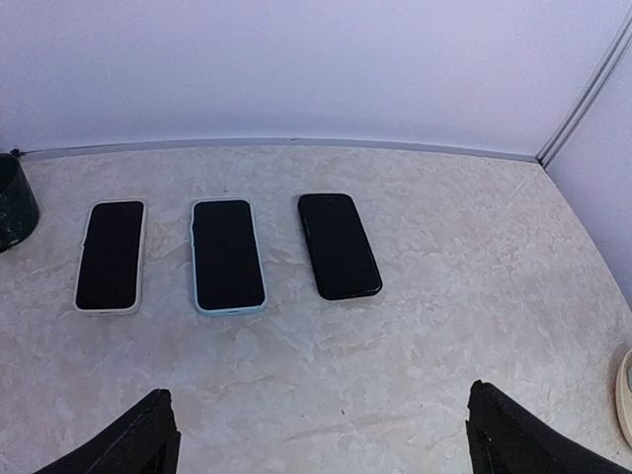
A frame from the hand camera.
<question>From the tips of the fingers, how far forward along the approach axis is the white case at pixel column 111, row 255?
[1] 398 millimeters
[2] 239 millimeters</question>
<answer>[2] 239 millimeters</answer>
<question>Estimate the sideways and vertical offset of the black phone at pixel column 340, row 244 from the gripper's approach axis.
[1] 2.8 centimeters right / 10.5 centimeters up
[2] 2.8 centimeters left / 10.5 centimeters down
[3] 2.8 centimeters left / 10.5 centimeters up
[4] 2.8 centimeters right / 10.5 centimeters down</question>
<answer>[4] 2.8 centimeters right / 10.5 centimeters down</answer>
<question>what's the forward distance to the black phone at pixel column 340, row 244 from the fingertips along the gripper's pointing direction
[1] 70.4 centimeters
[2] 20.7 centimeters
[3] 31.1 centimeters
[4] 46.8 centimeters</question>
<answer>[3] 31.1 centimeters</answer>
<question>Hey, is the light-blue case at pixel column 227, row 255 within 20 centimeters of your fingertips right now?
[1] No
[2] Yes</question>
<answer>[1] No</answer>
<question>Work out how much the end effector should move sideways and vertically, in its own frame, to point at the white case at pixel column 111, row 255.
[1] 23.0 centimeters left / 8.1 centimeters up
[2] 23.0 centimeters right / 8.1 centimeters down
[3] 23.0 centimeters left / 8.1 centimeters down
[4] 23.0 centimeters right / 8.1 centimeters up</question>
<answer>[3] 23.0 centimeters left / 8.1 centimeters down</answer>
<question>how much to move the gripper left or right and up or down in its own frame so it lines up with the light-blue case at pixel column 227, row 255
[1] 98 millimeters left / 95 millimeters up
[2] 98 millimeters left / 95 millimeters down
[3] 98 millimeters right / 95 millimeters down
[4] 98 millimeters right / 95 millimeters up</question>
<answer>[2] 98 millimeters left / 95 millimeters down</answer>
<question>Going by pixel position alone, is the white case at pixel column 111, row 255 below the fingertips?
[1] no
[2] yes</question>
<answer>[1] no</answer>
